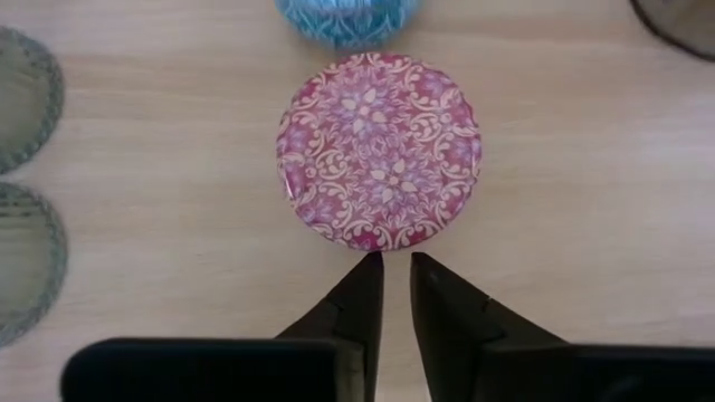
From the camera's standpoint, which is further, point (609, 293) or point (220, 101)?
point (220, 101)

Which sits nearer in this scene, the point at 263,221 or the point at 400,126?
the point at 400,126

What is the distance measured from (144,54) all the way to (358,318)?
0.533 feet

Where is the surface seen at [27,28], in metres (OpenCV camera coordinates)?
(-0.154, -0.082, 0.166)

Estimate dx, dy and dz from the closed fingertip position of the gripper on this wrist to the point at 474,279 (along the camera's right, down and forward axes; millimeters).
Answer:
(33, 9, 28)

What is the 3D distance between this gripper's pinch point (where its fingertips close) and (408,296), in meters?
0.03

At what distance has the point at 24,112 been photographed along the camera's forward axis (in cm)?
14.9

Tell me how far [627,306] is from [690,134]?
0.07 m

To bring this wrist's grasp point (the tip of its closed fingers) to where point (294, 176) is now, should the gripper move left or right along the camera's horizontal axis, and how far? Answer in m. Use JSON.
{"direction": "left", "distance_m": 0.027}

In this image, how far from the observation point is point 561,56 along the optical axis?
5.92 inches

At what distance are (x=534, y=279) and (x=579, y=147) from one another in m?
0.06

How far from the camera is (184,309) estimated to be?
14.3cm

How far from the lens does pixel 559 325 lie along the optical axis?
133mm

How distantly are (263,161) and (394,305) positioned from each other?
7.9cm

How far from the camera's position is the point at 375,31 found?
0.441 feet

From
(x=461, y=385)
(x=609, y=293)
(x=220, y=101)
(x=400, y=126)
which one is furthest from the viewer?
(x=220, y=101)

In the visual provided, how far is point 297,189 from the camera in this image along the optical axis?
0.297ft

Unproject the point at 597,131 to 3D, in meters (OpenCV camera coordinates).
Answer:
(0.095, -0.030, 0.144)

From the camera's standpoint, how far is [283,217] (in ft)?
0.48

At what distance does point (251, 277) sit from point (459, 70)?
120 mm

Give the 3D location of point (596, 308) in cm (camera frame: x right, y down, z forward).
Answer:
(8.8, 3.9, 13.3)

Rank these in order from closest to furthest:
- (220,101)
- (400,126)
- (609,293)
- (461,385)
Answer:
(461,385), (400,126), (609,293), (220,101)

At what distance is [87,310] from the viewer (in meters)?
0.14

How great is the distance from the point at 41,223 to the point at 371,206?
0.15 meters

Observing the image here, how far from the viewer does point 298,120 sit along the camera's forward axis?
0.310 feet

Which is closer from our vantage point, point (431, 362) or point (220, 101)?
point (431, 362)

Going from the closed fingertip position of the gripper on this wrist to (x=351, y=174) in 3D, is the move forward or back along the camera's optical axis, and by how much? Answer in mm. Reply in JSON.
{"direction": "back", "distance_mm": 19}
